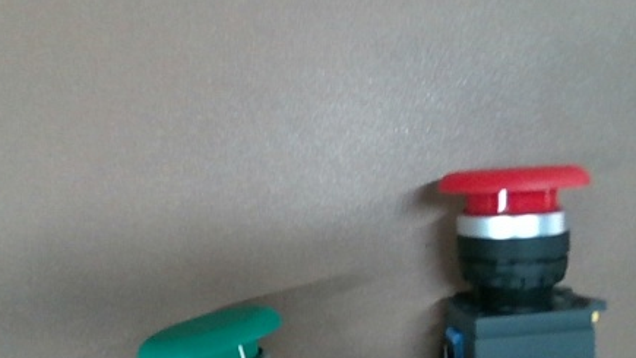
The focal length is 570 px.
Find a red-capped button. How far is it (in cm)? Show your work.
Pixel: (497, 192)
Endpoints: (513, 169), (516, 214)
Span in the image = sqrt((516 - 513)^2 + (214 - 169)^2) = 45 px
Actual span: about 1.1 cm
Distance = focal length * actual span / span in the image = 570 * 1.1 / 45 = 13.9 cm
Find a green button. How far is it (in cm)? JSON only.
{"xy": [208, 347], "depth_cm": 13.4}
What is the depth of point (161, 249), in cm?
16.3
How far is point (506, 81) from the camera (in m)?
0.162
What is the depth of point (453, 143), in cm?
16.3
